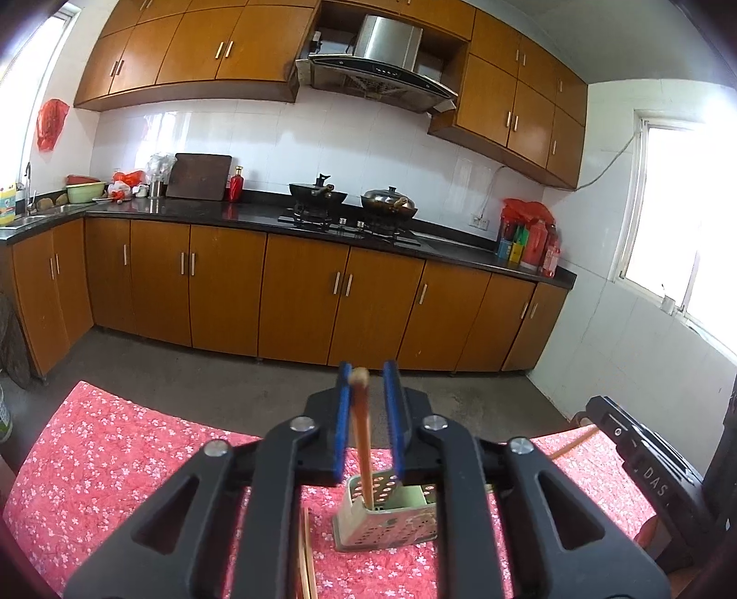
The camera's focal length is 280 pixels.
<question>Quick one: depth of the spot at [451, 183] in centimeters?</question>
<answer>181 cm</answer>
<question>Would you say the spot at [422, 196] or the spot at [187, 305] is farther from the camera?</question>
<answer>The spot at [422, 196]</answer>
<question>please estimate depth for the spot at [534, 228]
Report lengths in centimeters.</question>
<answer>167 cm</answer>
<question>Okay, the spot at [286, 246] versus the spot at [444, 249]: which one's closer to the camera?</question>
<answer>The spot at [286, 246]</answer>
<question>I'd like the distance from the camera to the spot at [406, 326]. Report lengths in centimeters.</question>
<answer>151 cm</answer>
<question>Distance, the spot at [187, 305] to the spot at [534, 228] in centimeters?</question>
<answer>218 cm</answer>
